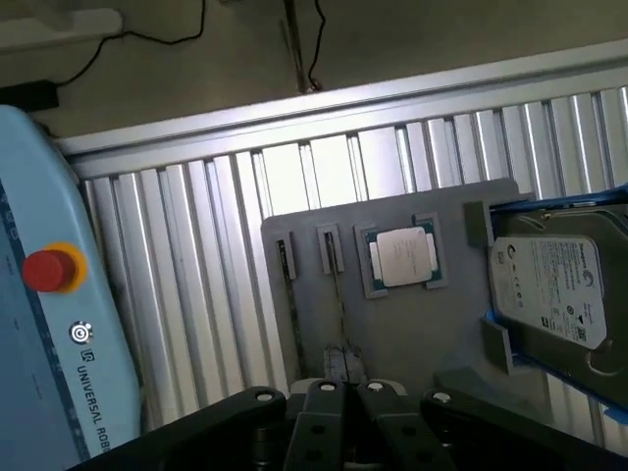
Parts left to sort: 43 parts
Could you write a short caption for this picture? A robot gripper hovers over computer parts held on a grey plate, with a blue Universal Robots controller off to the left.
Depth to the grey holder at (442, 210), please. ~306 millimetres.
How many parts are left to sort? There are 43 parts left to sort.
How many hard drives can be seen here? There is one hard drive.
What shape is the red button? The red button is round.
